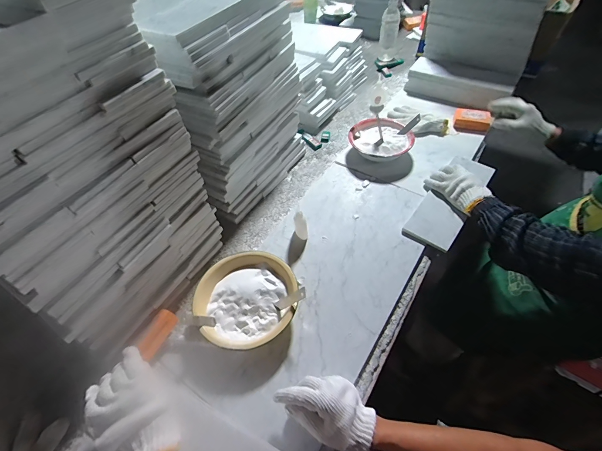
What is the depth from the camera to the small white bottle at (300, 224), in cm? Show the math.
Opposite edges: (300, 211), (302, 240)
True size across the view ~ 6.1 cm
Size in the image = sqrt((302 - 300)**2 + (240 - 211)**2) = 29 px
Focal length ~ 310 px
Distance = focal length * true size / size in the image = 310 * 6.1 / 29 = 65.2 cm
